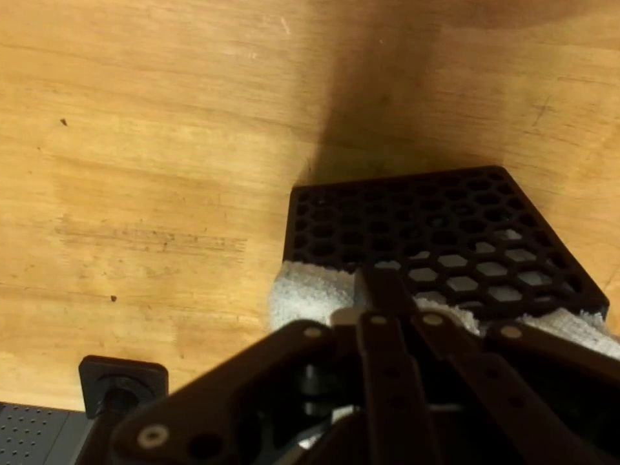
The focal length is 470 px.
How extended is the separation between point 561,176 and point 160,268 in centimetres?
28.3

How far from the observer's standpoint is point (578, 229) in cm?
32.7

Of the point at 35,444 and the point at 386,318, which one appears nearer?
the point at 386,318

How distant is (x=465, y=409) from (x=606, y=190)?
278mm

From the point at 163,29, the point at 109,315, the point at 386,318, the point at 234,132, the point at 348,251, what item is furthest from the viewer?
the point at 109,315

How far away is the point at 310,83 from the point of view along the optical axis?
278 millimetres

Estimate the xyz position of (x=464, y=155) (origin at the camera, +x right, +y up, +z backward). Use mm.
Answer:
(96, 48, -300)

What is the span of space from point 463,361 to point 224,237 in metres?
0.257

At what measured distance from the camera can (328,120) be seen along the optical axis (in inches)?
11.40

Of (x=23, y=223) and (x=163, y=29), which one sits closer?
(x=163, y=29)

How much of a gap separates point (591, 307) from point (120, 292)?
1.030 feet

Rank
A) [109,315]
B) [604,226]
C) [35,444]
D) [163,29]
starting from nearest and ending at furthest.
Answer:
[163,29] → [604,226] → [109,315] → [35,444]

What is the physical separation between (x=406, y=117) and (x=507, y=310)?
141 mm

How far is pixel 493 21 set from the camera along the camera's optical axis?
25.9 cm

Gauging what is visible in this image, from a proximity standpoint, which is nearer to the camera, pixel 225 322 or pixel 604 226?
pixel 604 226

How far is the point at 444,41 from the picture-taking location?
26.4cm

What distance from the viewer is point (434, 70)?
0.895ft

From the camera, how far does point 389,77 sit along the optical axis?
0.275 m

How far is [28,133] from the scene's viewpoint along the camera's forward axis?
0.298 meters

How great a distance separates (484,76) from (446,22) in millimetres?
38

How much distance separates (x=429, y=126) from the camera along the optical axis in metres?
0.290

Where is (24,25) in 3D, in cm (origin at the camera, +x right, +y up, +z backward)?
(-16.2, 11.8, -26.4)

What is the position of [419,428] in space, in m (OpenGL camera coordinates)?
(0.018, -0.032, -0.078)
